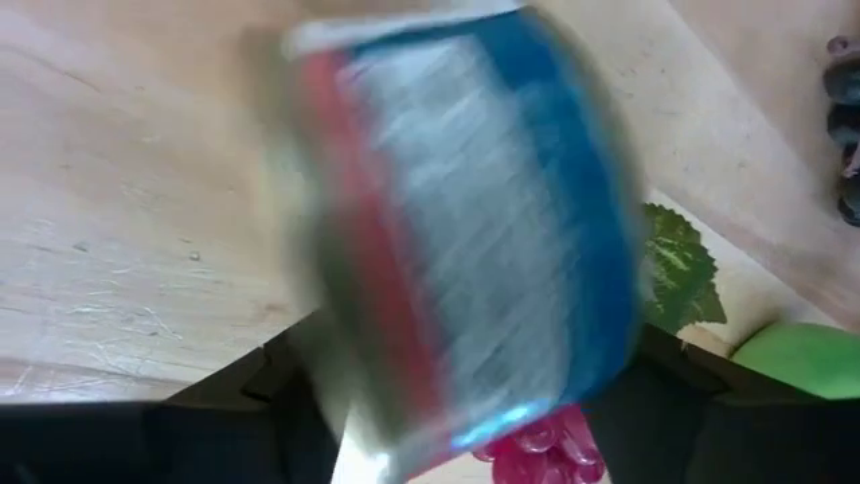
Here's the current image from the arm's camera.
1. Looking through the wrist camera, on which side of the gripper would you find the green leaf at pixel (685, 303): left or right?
right
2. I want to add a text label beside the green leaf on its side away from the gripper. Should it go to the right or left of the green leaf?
right
